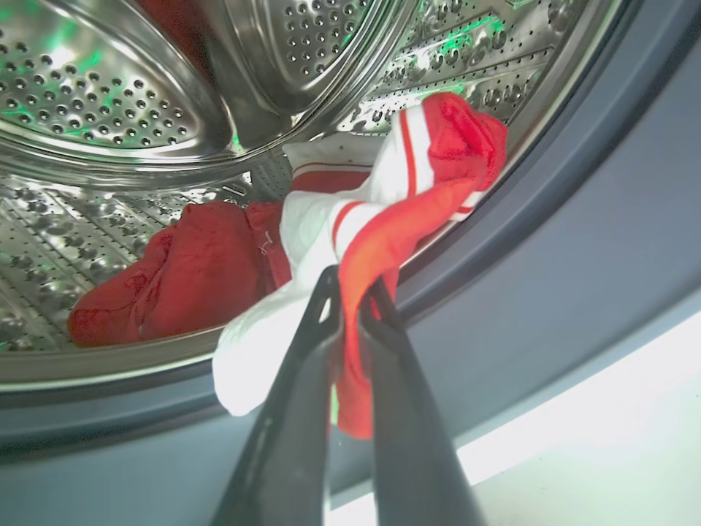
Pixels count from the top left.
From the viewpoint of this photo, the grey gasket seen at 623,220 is 13cm away.
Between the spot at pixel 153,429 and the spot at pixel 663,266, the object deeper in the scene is the spot at pixel 153,429.
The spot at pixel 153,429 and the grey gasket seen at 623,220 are 21cm apart.
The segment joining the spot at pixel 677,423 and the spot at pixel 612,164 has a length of 16cm.
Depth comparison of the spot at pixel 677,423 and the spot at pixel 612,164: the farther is the spot at pixel 677,423.
